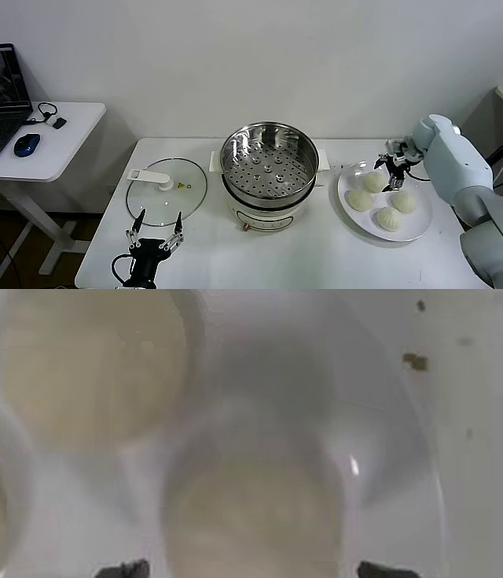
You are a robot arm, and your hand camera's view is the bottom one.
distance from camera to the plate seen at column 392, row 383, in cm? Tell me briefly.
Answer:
26.4 centimeters from the camera.
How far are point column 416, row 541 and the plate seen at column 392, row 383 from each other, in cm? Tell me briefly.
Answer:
The distance is about 7.7 centimeters.
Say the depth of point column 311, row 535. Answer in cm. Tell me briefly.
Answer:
26.1 centimeters.
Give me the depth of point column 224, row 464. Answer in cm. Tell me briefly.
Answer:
Roughly 25.4 centimeters from the viewpoint.
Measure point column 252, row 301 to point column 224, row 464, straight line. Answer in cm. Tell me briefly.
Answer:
They're about 7.6 centimeters apart.
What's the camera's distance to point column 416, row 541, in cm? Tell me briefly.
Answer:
Around 26.8 centimeters.
